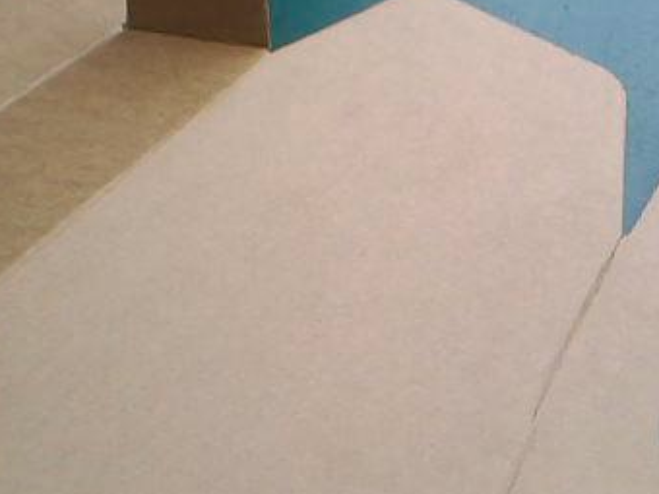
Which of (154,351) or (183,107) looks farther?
(183,107)

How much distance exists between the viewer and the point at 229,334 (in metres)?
0.359

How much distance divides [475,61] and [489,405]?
21.1cm

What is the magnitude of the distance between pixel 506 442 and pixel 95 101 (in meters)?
0.243

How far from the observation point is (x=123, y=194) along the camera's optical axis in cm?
40.5

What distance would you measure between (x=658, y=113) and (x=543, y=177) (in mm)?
84

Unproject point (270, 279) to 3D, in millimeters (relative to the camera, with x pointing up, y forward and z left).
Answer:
(-13, 378, 23)

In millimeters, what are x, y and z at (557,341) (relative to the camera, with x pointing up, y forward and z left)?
(-35, 368, -85)

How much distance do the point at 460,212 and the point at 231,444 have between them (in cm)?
14.6

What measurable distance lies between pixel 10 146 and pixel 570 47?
0.955ft

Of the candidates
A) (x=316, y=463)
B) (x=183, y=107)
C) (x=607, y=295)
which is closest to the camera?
(x=316, y=463)

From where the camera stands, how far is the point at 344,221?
1.325 feet

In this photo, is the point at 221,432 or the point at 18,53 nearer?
the point at 221,432

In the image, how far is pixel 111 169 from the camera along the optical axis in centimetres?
41.6

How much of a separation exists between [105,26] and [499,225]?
9.18 inches

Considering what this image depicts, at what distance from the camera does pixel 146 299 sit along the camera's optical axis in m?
0.367

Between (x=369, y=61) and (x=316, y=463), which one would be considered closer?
(x=316, y=463)

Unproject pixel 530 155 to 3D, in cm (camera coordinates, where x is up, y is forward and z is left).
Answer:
(4.2, 44.2, -9.3)

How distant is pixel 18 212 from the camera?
15.52 inches

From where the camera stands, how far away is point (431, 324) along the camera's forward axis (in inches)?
14.54

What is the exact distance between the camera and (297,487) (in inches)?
12.61

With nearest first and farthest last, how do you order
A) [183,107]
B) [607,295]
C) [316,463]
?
1. [316,463]
2. [607,295]
3. [183,107]

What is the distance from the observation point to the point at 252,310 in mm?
367
